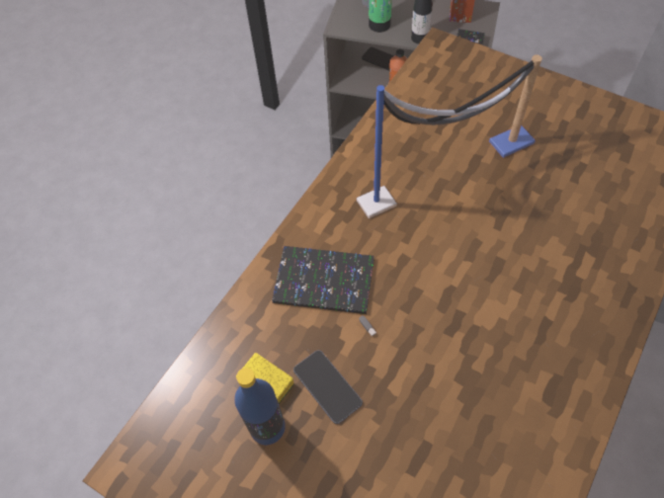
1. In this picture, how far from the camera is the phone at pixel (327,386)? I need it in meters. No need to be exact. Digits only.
1.4
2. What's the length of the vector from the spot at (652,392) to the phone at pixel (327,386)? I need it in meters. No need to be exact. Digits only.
1.5
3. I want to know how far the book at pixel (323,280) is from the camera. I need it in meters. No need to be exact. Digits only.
1.5
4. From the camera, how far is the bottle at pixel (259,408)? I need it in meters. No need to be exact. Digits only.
1.2
